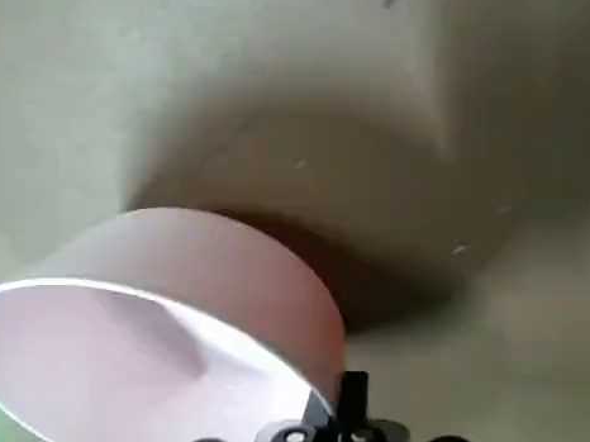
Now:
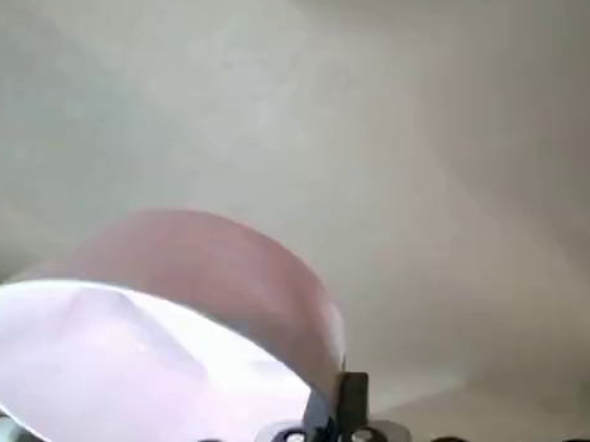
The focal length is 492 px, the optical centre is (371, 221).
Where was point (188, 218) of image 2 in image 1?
moved
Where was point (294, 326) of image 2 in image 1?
moved
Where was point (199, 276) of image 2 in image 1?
moved
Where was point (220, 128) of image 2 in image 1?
out of view
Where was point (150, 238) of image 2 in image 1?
moved
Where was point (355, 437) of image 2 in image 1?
on the gripper
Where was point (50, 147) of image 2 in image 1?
out of view
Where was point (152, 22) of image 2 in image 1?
out of view
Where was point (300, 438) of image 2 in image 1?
on the gripper
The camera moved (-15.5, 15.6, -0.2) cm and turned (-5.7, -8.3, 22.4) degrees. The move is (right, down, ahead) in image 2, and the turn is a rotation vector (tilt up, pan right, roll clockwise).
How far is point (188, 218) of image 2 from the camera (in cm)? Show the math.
In image 1: it moved, so can't triangulate
Depth ≈ 13.9 cm
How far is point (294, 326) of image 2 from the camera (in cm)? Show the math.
In image 1: it moved, so can't triangulate
Depth ≈ 12.9 cm
